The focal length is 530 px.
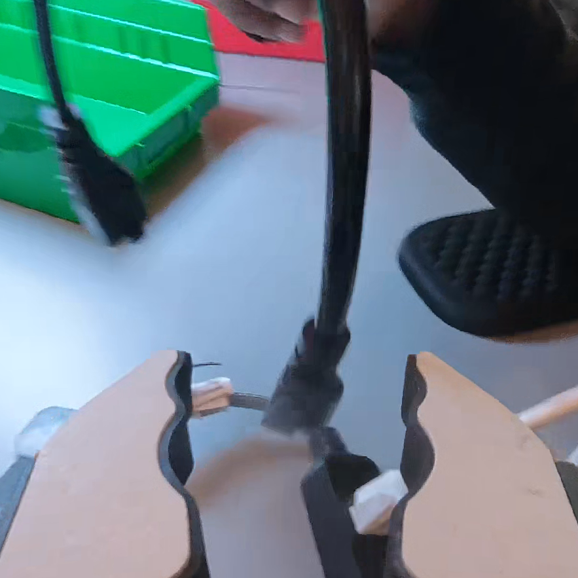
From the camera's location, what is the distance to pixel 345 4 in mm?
103

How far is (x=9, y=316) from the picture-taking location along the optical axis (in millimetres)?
361

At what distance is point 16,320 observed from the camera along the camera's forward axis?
358 mm

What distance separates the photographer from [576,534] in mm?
71

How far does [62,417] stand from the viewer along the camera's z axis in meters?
0.27

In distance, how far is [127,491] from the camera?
8.0cm

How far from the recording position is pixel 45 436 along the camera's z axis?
0.862 feet

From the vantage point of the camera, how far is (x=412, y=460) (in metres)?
0.10

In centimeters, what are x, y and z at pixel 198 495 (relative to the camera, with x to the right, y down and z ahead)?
(-4.8, 11.3, 26.6)

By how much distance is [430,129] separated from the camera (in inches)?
12.77

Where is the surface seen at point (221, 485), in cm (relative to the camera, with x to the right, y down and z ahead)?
(-3.7, 11.0, 27.1)
